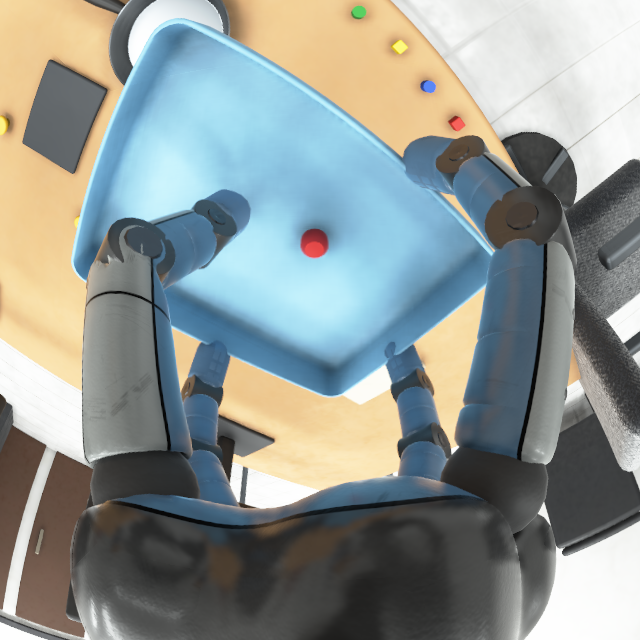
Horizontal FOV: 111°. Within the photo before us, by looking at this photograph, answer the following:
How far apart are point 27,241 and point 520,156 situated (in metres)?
1.491

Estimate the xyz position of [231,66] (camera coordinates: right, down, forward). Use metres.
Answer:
(-0.032, -0.091, 0.092)

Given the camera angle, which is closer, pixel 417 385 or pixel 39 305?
pixel 417 385

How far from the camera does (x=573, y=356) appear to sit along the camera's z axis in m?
0.669

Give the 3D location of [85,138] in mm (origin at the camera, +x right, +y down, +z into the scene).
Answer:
(-319, -247, 324)

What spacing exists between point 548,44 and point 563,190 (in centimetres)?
61.8

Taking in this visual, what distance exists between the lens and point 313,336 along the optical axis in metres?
0.186

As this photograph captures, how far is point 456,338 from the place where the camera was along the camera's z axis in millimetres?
607

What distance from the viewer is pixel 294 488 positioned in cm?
325.3

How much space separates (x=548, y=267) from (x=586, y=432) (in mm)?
3095

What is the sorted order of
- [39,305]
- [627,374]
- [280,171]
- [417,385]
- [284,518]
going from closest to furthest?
[284,518] → [280,171] → [417,385] → [627,374] → [39,305]

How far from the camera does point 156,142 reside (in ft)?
0.359

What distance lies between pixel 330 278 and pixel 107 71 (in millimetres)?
417

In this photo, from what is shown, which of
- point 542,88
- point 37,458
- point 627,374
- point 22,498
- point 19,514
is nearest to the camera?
point 627,374

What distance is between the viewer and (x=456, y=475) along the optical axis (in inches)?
1.75

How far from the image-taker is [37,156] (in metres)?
0.329

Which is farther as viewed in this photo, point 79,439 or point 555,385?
point 79,439

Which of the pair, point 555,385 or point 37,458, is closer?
point 555,385

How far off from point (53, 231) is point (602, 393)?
3.512 feet

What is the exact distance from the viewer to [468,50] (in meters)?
0.778

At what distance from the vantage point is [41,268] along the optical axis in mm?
465

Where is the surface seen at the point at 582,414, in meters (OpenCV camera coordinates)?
(2.685, 0.967, 2.551)

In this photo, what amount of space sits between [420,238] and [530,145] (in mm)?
1277
